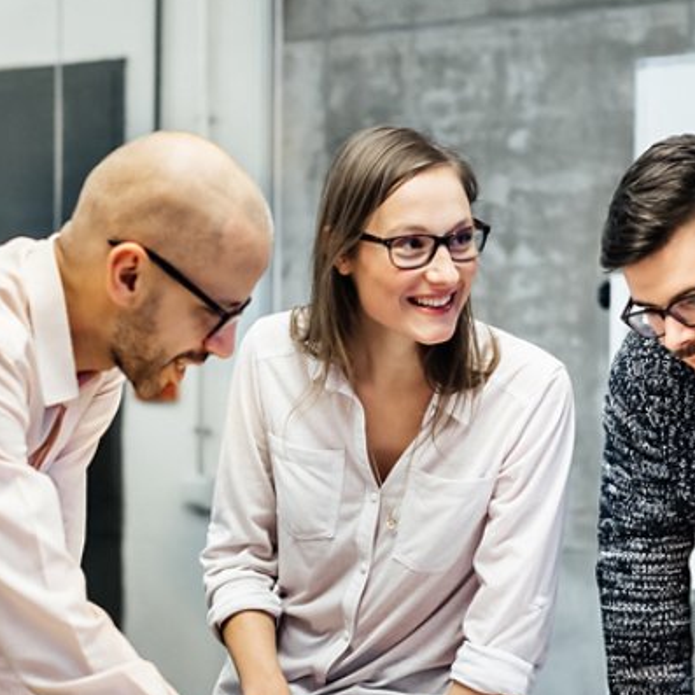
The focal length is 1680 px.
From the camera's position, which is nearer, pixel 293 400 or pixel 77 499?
pixel 77 499

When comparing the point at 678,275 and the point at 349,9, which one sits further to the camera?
the point at 349,9

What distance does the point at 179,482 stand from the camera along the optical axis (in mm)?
5257

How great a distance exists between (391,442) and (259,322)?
0.32m

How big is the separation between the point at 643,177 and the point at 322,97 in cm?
318

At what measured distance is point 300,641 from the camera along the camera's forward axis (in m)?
2.54

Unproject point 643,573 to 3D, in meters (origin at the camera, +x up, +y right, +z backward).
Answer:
(-0.34, 0.45, -2.53)

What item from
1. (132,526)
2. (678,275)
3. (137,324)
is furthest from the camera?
(132,526)

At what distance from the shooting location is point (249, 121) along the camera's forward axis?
17.9ft

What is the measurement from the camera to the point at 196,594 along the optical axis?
5.32 metres

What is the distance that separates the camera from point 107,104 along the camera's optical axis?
200 inches

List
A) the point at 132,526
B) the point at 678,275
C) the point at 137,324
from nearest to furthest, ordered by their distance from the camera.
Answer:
1. the point at 137,324
2. the point at 678,275
3. the point at 132,526

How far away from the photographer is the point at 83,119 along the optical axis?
499cm

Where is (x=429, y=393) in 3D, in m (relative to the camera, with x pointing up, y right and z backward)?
(-0.07, 0.13, -2.58)

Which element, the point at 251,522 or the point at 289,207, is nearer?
the point at 251,522

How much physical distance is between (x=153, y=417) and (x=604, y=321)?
1.43m

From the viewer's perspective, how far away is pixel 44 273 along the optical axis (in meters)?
1.83

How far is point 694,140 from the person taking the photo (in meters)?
2.36

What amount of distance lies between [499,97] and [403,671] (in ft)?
9.56

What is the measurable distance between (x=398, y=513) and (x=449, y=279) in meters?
0.36

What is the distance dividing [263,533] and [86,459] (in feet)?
1.86

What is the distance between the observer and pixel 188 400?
5320 mm

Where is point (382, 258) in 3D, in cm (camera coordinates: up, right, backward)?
(13, 5, -248)
